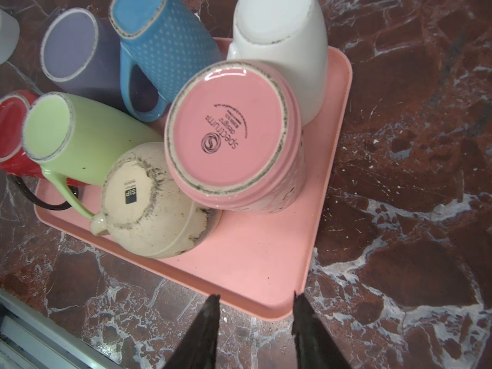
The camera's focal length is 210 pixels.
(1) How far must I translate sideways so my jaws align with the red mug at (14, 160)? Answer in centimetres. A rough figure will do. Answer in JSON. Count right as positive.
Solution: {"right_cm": -24}
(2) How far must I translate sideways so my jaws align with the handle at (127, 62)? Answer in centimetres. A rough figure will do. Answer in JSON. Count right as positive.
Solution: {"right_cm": -11}
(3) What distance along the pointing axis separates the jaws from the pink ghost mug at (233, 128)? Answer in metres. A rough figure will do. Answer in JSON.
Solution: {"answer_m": 0.06}
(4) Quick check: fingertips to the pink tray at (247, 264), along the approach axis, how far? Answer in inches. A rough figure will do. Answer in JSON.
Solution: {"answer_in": 4}
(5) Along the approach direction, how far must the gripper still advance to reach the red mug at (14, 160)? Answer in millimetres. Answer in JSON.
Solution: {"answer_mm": 135}
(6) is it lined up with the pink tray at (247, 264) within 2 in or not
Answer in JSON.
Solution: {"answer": false}
